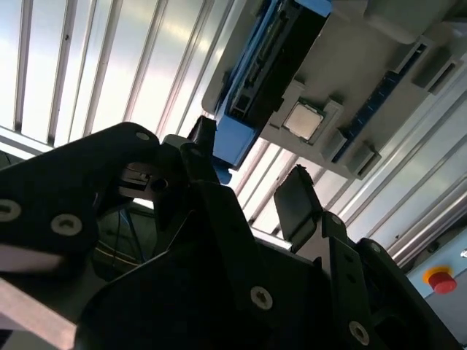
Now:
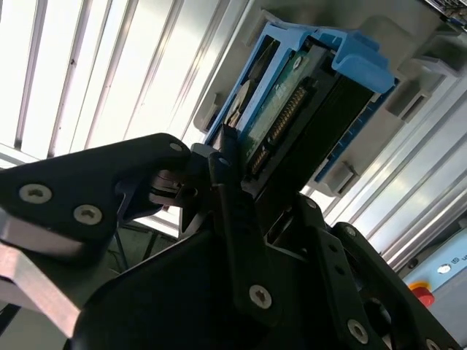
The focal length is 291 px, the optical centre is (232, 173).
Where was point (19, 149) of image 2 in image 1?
[19, 132]
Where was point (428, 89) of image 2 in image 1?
[460, 55]
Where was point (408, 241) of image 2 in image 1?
[429, 224]
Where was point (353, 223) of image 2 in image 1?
[369, 205]
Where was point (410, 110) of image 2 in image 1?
[437, 80]
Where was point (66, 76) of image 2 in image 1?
[60, 52]
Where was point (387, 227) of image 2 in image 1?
[406, 209]
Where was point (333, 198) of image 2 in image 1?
[348, 179]
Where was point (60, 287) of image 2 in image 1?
on the gripper
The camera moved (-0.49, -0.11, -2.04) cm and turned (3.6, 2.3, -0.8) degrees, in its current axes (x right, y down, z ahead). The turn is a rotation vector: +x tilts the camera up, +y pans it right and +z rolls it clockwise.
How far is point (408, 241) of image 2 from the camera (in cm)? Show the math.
Same point in image 1: (429, 224)
Lens distortion: small
Without the rotation = (429, 224) rotated by (-3.6, -2.3, 0.8) degrees = (414, 244)
Shift in x = 414 - 408 = 6 px, too small to triangulate
Depth by eye: about 42.4 cm
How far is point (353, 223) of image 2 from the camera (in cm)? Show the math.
Same point in image 1: (369, 205)
Lens distortion: small
Without the rotation = (369, 205) rotated by (-3.6, -2.3, 0.8) degrees = (356, 225)
Shift in x = 356 - 353 = 3 px, too small to triangulate
Depth by eye: about 40.9 cm
